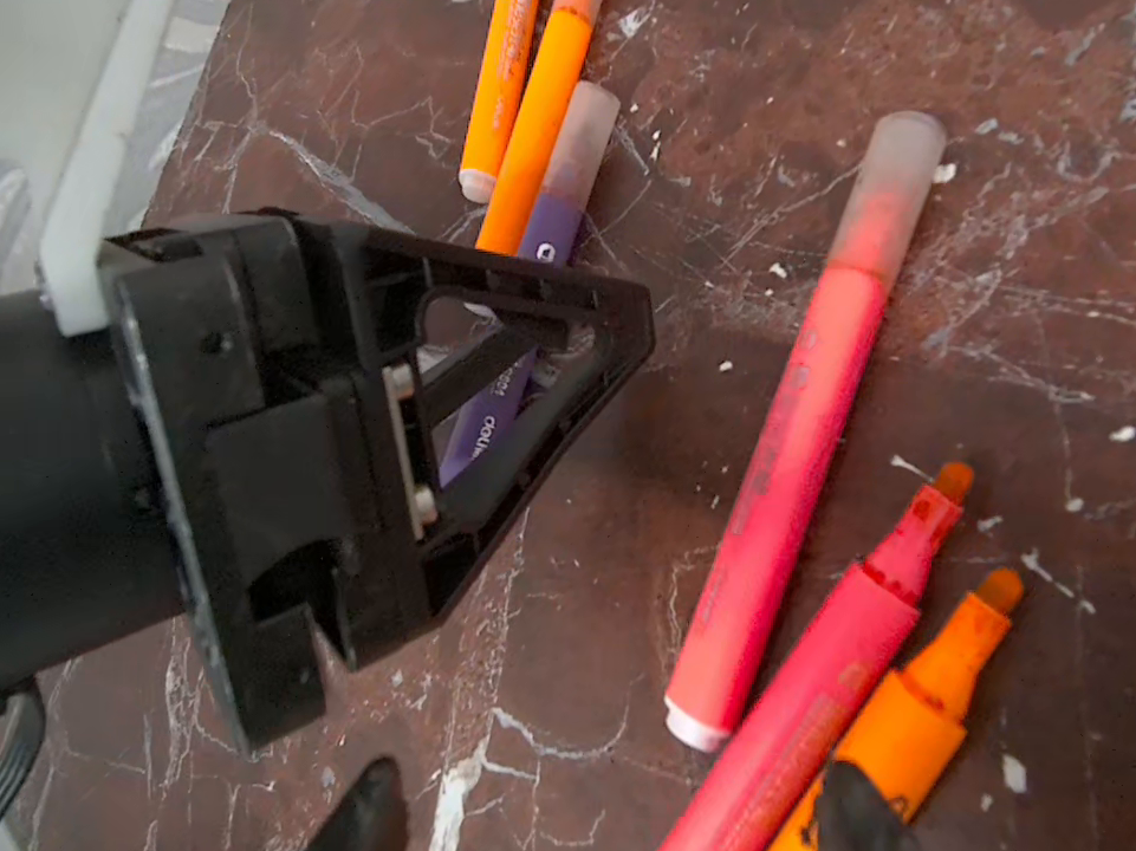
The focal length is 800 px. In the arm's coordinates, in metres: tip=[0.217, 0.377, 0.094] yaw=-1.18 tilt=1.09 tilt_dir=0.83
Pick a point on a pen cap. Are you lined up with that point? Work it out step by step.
Pen cap: at (908, 135)
Going straight down, the gripper lands at: (865, 782)
Offset right in the image ≈ 0.034 m
Offset up in the image ≈ 0.121 m
Image right, in the arm's axes = (cos(yaw), sin(yaw)) = (cos(-1.18), sin(-1.18)) = (0.381, -0.925)
Image up, in the arm's axes = (-sin(yaw), cos(yaw)) = (0.925, 0.381)
Move = offset right × image right + offset up × image up = 0.034 × (0.381, -0.925) + 0.121 × (0.925, 0.381) = (0.125, 0.015) m
Goal = tip + move = (0.217, 0.377) + (0.125, 0.015) = (0.342, 0.392) m
Length of the move = √(0.125² + 0.015²) = 0.126 m
Lined up (within 0.02 m)? 0.126 ≥ 0.02, so no
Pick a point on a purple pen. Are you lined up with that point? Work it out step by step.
Purple pen: at (553, 223)
Going straight down, the gripper lands at: (865, 782)
Offset right in the image ≈ -0.067 m
Offset up in the image ≈ 0.139 m
Image right, in the arm's axes = (cos(yaw), sin(yaw)) = (cos(-1.18), sin(-1.18)) = (0.381, -0.925)
Image up, in the arm's axes = (-sin(yaw), cos(yaw)) = (0.925, 0.381)
Move = offset right × image right + offset up × image up = -0.067 × (0.381, -0.925) + 0.139 × (0.925, 0.381) = (0.103, 0.115) m
Goal = tip + move = (0.217, 0.377) + (0.103, 0.115) = (0.320, 0.492) m
Length of the move = √(0.103² + 0.115²) = 0.154 m
Lined up (within 0.02 m)? 0.154 ≥ 0.02, so no
